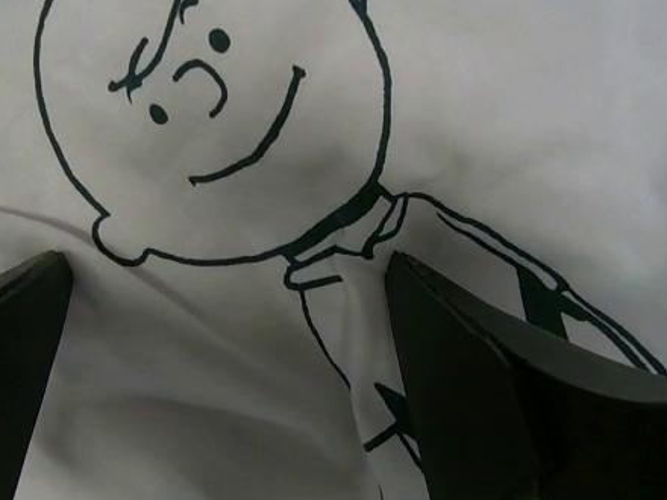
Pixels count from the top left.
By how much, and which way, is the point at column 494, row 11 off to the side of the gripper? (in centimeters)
Should be 6.4 centimetres right.

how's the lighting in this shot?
It's fairly dim, with soft shadows across the pale surface.

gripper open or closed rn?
It's open, with a wide gap between the two fingers.

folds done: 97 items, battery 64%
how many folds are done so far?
97 items have been folded.

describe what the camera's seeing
Two dark gripper fingers are over pale, wrinkled fabric-like material printed with a dark line drawing of a smiling cartoon boy in a collared top.

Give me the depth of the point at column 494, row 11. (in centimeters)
14.2 centimetres.

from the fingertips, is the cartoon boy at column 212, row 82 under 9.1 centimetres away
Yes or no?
yes

